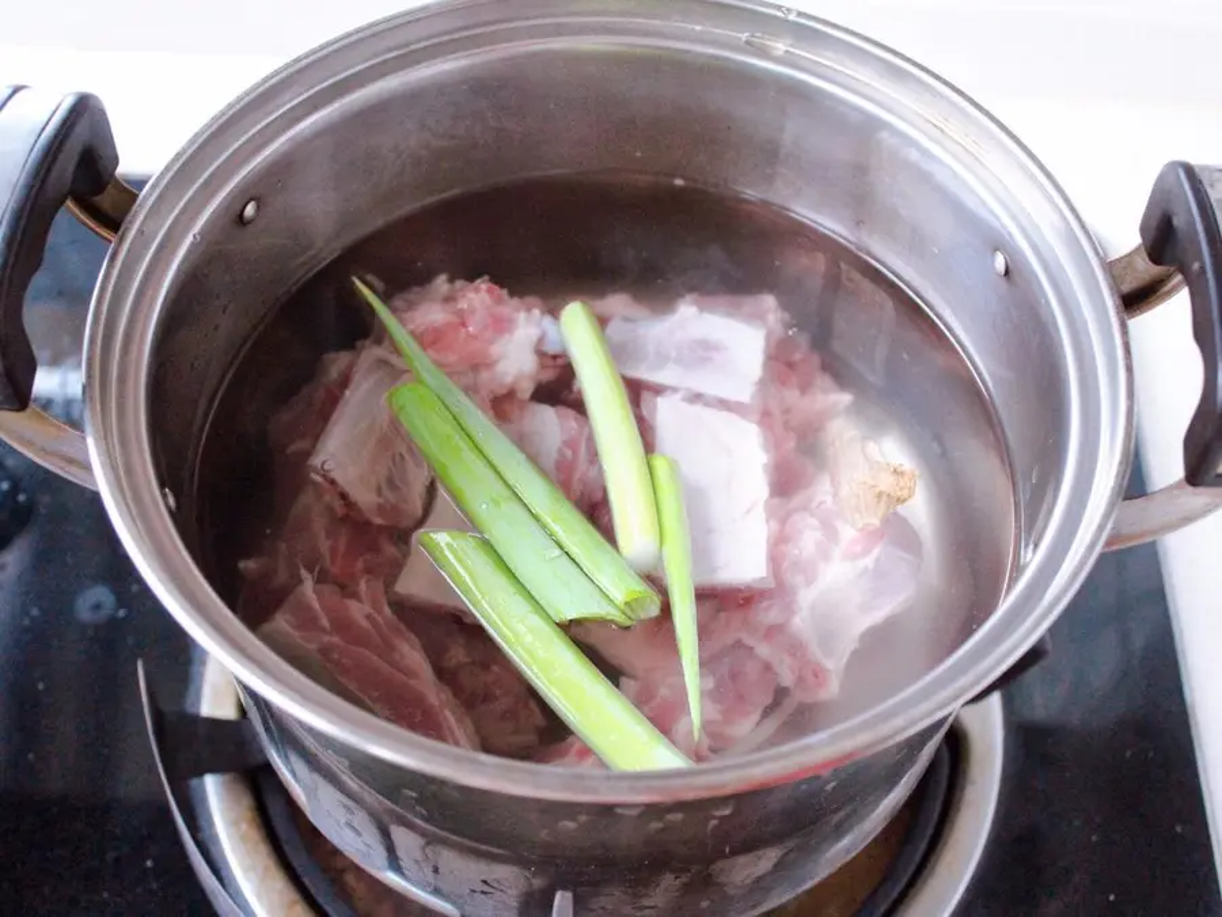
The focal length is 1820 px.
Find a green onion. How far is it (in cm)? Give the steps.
Position in the image: (526, 478)
Endpoints: (355, 277), (651, 617)
Apparent size = sqrt((651 - 355)^2 + (617 - 277)^2) = 451 px
Physical size ≈ 12.4 cm
Distance from the camera = focal length * physical size / apparent size = 1820 * 12.4 / 451 = 50.0 cm
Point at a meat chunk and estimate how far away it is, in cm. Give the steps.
Position in the image: (824, 590)
Endpoints: (778, 679), (890, 516)
Apparent size = sqrt((890 - 778)^2 + (679 - 516)^2) = 198 px
Physical size ≈ 5.6 cm
Distance from the camera = focal length * physical size / apparent size = 1820 * 5.6 / 198 = 51.5 cm
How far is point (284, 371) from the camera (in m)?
0.524
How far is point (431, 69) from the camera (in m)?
0.491
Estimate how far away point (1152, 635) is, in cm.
53.9
